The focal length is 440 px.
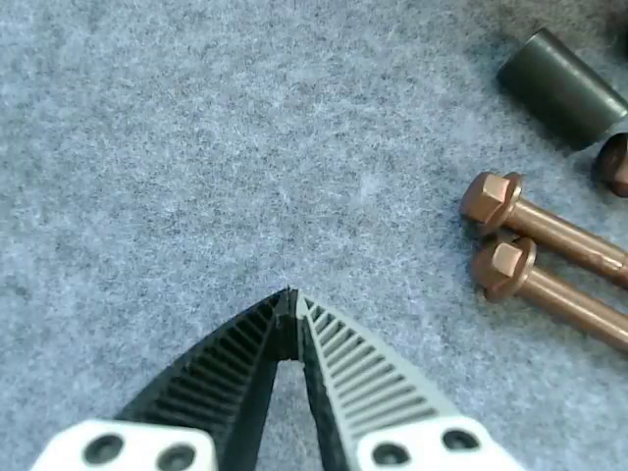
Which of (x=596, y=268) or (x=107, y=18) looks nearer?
(x=596, y=268)

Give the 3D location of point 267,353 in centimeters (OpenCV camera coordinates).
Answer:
(-1.1, 2.8, 10.6)

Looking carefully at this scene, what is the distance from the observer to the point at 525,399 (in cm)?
13.1

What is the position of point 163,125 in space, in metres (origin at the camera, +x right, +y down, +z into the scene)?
(-0.048, -0.035, 0.143)

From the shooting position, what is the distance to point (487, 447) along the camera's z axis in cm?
7.1

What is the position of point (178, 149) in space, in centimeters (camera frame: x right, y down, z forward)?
(-4.3, -2.7, 14.2)

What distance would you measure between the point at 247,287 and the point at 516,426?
8.9cm

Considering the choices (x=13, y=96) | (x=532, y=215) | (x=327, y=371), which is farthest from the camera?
(x=13, y=96)

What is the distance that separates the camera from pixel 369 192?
138mm

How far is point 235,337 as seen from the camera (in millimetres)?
107

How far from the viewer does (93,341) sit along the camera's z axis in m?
0.138

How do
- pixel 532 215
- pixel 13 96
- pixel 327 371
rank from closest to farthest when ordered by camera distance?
1. pixel 327 371
2. pixel 532 215
3. pixel 13 96

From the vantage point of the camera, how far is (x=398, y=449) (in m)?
0.071

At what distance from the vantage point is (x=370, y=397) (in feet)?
0.279

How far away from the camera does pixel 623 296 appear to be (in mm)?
132

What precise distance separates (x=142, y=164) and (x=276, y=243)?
0.050 metres

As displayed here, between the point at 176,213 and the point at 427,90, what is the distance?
0.289 ft

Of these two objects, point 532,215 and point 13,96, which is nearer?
point 532,215

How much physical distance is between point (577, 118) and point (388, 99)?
5.4 centimetres

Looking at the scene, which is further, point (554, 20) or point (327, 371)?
point (554, 20)

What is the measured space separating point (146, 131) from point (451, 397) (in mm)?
125

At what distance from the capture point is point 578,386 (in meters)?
0.130

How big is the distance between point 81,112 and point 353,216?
3.72 inches
